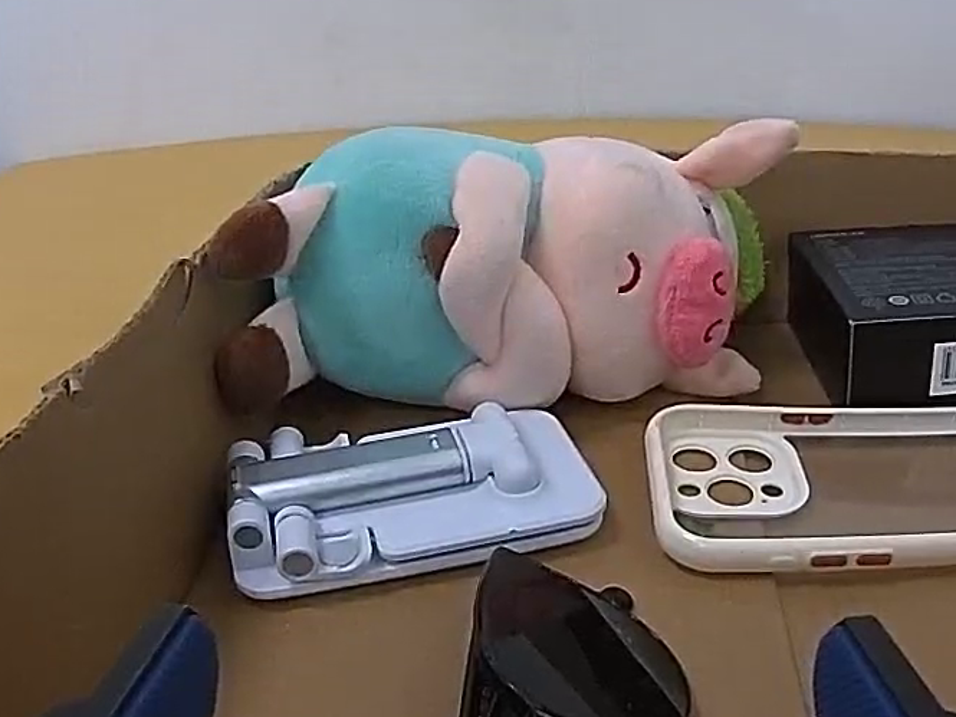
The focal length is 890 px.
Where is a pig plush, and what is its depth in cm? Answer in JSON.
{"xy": [508, 272], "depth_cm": 27.5}
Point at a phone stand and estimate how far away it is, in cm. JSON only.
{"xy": [400, 502], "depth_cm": 24.6}
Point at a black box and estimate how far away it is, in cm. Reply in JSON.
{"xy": [939, 315], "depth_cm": 27.9}
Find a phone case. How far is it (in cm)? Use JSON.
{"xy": [867, 487], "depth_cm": 26.7}
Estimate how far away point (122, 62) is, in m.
0.82
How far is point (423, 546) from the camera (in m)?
0.23
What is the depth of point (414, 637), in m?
0.22
